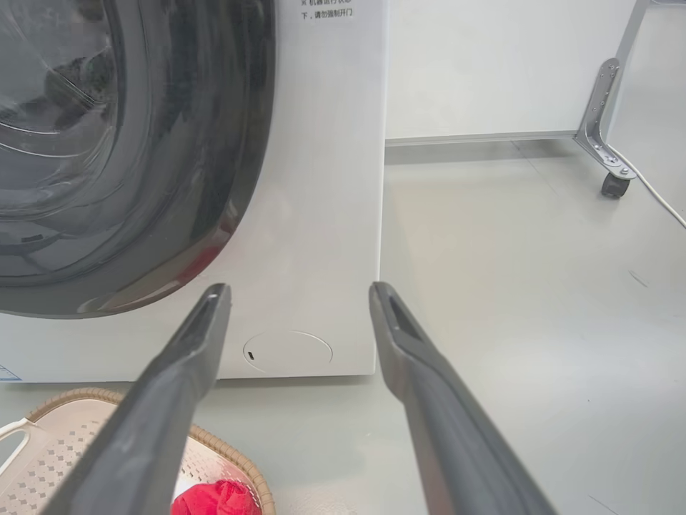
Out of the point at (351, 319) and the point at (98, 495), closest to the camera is the point at (98, 495).
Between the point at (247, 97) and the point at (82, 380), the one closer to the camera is the point at (247, 97).
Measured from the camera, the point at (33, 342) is 426 millimetres away.
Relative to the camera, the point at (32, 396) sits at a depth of 514 millimetres.
